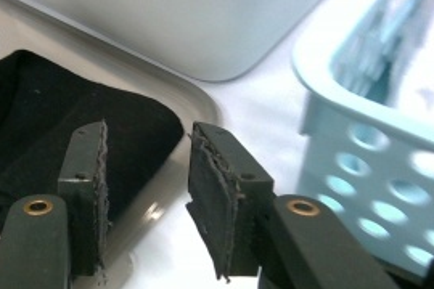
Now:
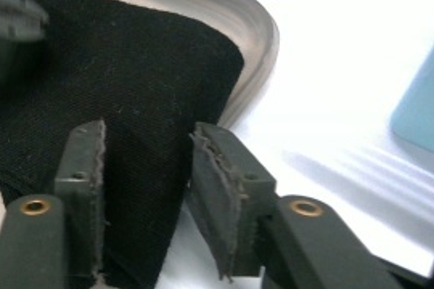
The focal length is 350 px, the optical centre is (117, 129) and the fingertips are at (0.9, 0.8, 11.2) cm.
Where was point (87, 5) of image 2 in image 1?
[76, 83]
